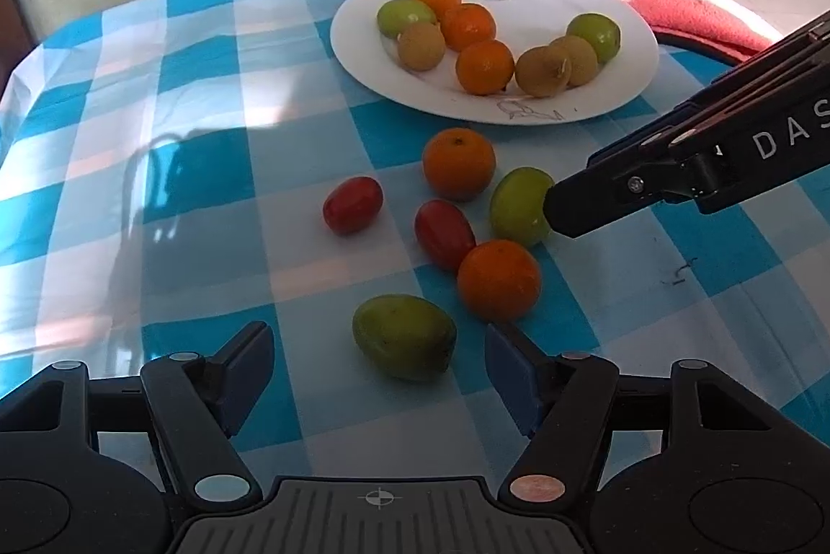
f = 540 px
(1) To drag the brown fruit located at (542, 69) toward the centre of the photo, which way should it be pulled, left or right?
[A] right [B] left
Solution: [B]
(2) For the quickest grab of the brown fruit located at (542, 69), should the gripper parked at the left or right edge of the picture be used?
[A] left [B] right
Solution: [B]
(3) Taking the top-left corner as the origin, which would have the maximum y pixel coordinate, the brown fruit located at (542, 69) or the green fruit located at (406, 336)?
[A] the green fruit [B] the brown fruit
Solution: [A]
